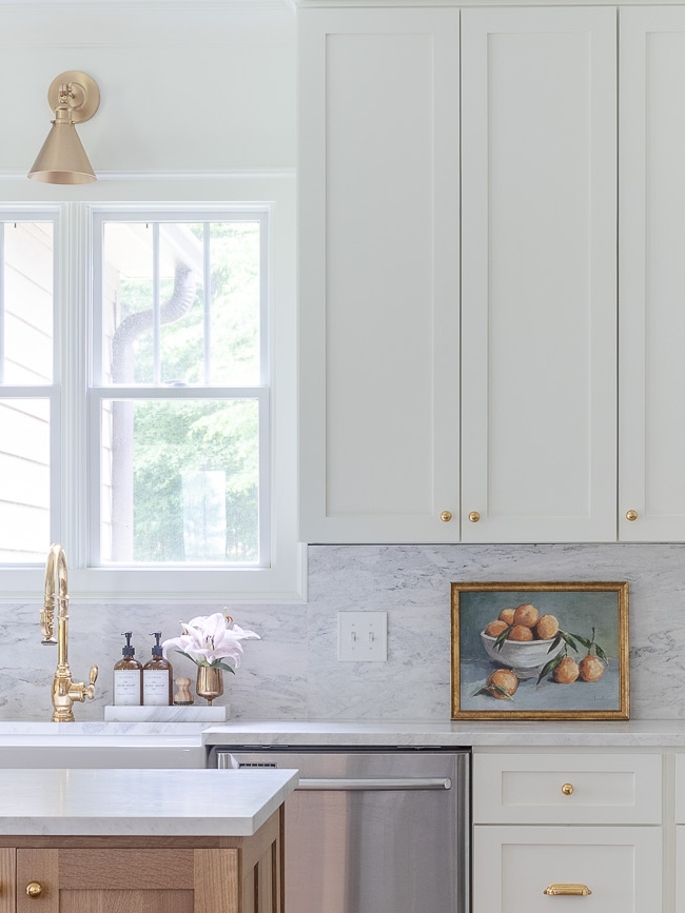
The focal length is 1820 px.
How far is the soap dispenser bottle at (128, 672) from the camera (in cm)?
492.2
